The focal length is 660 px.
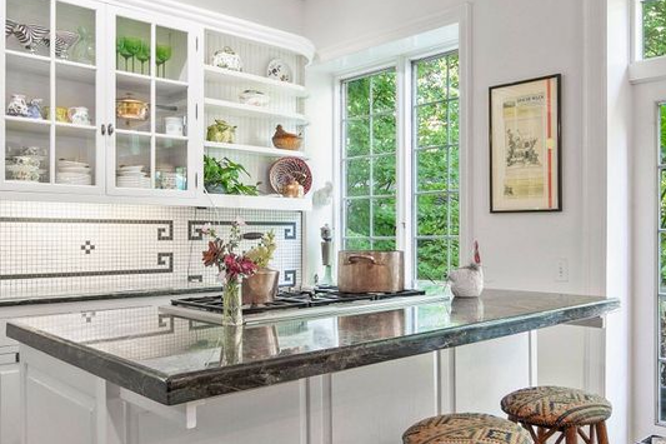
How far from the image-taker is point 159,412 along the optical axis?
1416 mm

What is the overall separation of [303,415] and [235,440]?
0.23 metres

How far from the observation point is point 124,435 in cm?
158

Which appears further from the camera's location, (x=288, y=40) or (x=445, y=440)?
(x=288, y=40)

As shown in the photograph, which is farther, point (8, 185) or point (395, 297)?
point (8, 185)

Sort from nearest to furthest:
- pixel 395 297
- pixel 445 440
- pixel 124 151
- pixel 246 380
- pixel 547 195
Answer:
pixel 246 380, pixel 445 440, pixel 395 297, pixel 547 195, pixel 124 151

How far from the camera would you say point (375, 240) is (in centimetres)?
461

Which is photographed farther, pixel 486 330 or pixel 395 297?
pixel 395 297

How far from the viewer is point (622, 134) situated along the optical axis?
3118 mm

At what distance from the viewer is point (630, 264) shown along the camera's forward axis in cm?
312

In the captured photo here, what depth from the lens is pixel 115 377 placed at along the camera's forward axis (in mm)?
1441

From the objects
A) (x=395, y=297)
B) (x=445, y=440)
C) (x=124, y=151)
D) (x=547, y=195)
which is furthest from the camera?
(x=124, y=151)

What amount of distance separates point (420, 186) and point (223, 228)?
1.35 metres

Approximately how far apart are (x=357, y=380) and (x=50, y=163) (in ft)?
7.47

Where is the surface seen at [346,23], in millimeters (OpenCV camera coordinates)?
(123, -1329, 4497)

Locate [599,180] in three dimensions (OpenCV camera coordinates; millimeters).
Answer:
(1297, -194, 3069)

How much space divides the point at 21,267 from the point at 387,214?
221 centimetres

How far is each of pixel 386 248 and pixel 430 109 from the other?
101cm

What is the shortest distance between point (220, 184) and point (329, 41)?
1275 millimetres

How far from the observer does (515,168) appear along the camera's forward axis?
135 inches

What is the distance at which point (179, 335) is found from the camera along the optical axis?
1.75 m

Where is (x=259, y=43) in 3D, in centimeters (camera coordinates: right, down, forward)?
(-46, -118, 451)

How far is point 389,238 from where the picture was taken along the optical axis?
4.52 metres
